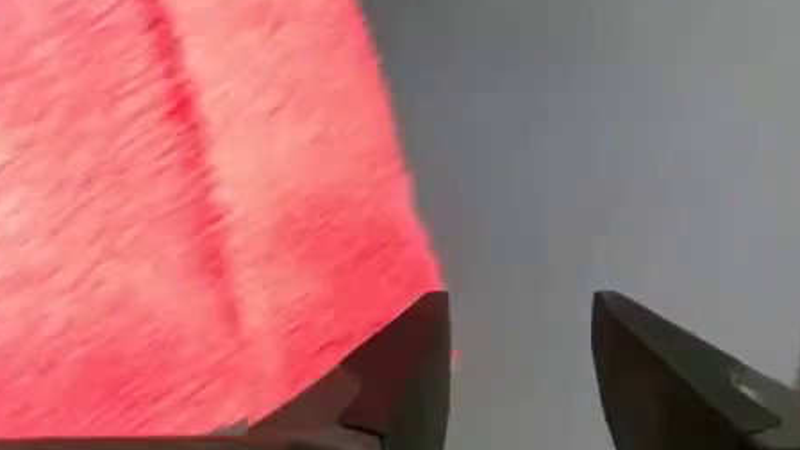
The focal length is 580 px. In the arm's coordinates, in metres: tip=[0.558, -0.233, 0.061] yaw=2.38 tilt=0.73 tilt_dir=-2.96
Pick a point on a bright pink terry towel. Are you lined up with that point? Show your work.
Bright pink terry towel: at (159, 240)
Going straight down, the gripper lands at: (427, 328)
Error right in the picture ≈ -0.063 m
Error up in the picture ≈ 0.017 m
Picture right, in the arm's axes = (cos(yaw), sin(yaw)) = (cos(2.38), sin(2.38)) = (-0.724, 0.690)
Picture up, in the arm's axes = (-sin(yaw), cos(yaw)) = (-0.690, -0.724)
Move = error right * picture right + error up * picture up = -0.063 * (-0.724, 0.690) + 0.017 * (-0.690, -0.724) = (0.034, -0.056) m
New position = tip + move = (0.558, -0.233) + (0.034, -0.056) = (0.592, -0.289) m
Distance to move = sqrt(0.034^2 + (-0.056)^2) = 0.066 m
Lined up (within 0.02 m)? 0.066 >= 0.02, so no
